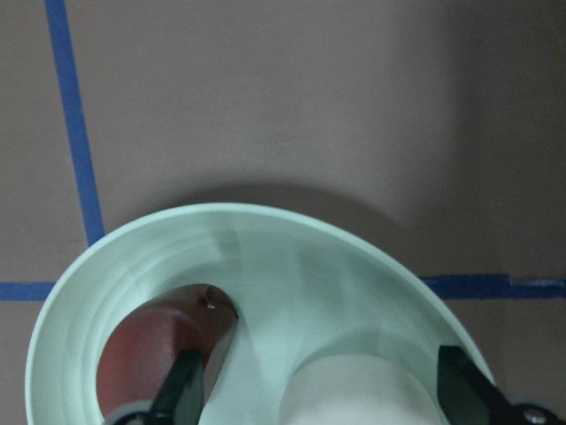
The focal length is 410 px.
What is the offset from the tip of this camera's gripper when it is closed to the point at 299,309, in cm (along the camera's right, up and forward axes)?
(-0.7, 1.8, 1.0)

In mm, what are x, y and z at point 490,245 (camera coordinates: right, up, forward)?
(77, -12, 155)

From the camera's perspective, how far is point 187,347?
0.475 ft

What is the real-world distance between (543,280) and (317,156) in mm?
97

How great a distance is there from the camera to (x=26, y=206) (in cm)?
19.5

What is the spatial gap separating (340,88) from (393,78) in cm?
1.9

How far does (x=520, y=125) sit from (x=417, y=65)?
42 mm

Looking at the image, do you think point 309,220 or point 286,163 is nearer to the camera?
point 309,220

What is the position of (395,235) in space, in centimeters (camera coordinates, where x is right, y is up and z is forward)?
(4.3, -0.8, 16.1)

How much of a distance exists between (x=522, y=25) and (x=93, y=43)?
167mm

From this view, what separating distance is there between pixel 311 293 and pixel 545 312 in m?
0.088

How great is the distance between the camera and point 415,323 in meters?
0.150

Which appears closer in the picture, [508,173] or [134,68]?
[508,173]

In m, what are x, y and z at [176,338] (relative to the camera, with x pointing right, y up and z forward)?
(-0.038, -0.044, 0.145)

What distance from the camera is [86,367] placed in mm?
190

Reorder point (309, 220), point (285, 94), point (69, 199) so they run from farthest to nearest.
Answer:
point (69, 199), point (285, 94), point (309, 220)

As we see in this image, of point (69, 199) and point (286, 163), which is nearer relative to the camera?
point (286, 163)

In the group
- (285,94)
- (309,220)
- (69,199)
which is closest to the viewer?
(309,220)

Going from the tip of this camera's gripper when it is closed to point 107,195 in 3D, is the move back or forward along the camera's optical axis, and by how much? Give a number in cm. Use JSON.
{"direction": "forward", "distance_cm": 2.5}

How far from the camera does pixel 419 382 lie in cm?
15.6

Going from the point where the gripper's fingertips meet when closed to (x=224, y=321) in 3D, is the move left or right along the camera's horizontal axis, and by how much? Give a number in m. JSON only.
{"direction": "left", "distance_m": 0.037}

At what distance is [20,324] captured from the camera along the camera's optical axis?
0.682 ft

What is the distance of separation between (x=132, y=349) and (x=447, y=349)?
0.365 ft

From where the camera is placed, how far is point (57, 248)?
19.5cm

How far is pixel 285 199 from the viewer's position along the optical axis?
0.168 metres

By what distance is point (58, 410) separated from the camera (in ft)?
0.614

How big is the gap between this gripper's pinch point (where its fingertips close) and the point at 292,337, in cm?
1.7
